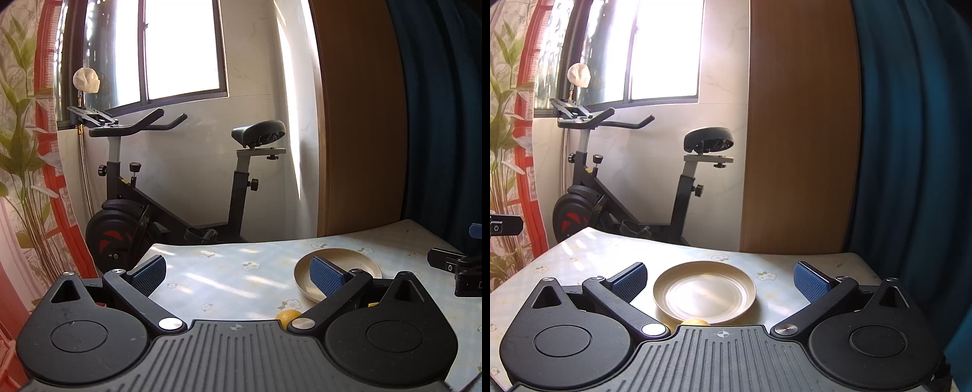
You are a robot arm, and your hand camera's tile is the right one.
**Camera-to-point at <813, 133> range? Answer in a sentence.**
The camera's distance to the point at <813, 133> comes out to 20.7 inches.

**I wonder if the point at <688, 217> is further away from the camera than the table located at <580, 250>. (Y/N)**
Y.

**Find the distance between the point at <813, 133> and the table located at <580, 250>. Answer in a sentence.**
From the point at <813, 133> to the table located at <580, 250> it is 28.4 inches.

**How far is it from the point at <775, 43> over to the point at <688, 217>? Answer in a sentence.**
The distance separating the point at <775, 43> and the point at <688, 217> is roughly 40.1 inches.

